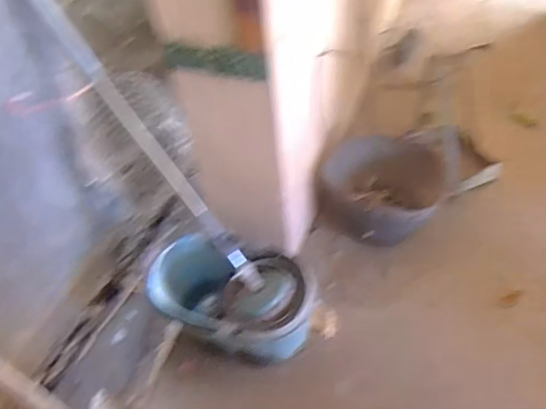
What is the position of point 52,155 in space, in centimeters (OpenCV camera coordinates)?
(-52.4, -11.6, 121.2)

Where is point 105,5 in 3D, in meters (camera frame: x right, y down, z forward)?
(-0.412, -0.490, 1.256)

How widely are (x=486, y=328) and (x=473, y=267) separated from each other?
172 millimetres

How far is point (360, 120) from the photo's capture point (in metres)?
1.69

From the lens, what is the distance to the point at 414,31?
6.465 feet

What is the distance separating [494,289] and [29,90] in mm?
1256

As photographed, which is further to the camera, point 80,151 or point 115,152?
point 115,152

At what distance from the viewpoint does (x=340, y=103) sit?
1.60m

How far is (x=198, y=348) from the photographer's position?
1361 millimetres

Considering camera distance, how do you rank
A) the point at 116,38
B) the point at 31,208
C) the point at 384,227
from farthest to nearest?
the point at 384,227
the point at 116,38
the point at 31,208

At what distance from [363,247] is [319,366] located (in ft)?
1.22

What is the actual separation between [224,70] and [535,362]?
1.04 m

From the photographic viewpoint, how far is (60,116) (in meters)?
1.20

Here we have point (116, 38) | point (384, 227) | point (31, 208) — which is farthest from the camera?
point (384, 227)

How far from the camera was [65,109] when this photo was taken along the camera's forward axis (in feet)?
3.97

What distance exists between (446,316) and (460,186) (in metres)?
0.41

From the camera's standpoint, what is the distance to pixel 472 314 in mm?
1345

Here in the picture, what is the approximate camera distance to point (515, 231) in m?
1.46

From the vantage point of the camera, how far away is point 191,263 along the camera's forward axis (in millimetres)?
1423

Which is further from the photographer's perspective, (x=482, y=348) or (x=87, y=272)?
(x=87, y=272)

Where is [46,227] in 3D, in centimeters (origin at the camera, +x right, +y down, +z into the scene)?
(-55.8, 5.6, 125.7)

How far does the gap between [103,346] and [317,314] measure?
0.62m
